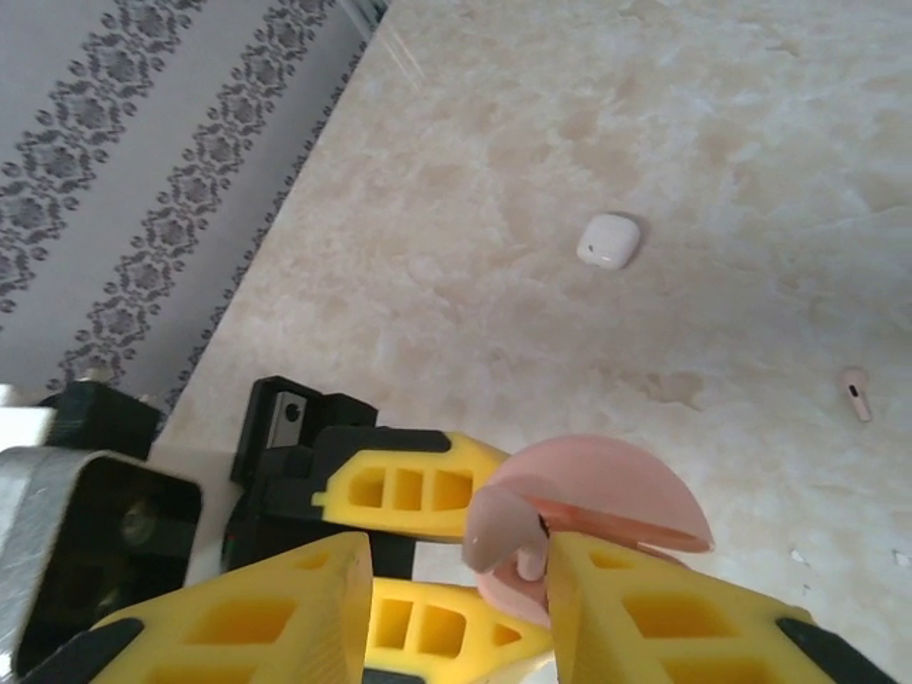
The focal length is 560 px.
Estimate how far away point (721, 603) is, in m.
0.067
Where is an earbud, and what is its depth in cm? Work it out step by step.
Location: (852, 378)
Endpoints: (853, 367), (858, 417)
Span in pixels = √((858 - 853)² + (417 - 367)²) = 50 px
Actual span ≈ 3.1 cm
Distance = focal length × actual span / span in pixels = 560 × 3.1 / 50 = 34.7 cm
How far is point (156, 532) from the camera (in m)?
0.122
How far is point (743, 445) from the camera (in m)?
0.372
